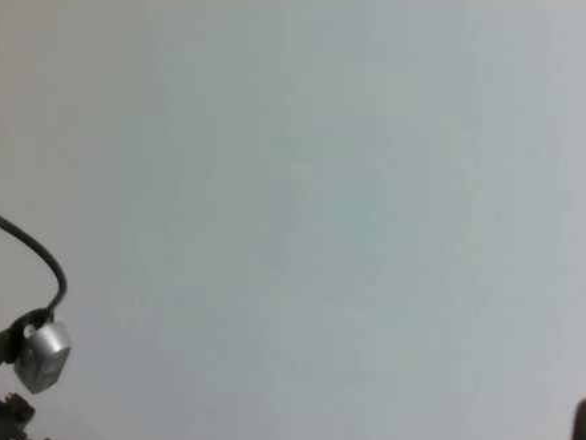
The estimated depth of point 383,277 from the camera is sixty-four centimetres.
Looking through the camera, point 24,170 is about seventy-two centimetres away.
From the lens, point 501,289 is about sixty-two centimetres away.
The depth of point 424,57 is sixty-two centimetres.
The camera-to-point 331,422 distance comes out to sixty-seven centimetres.
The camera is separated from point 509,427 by sixty-two centimetres.
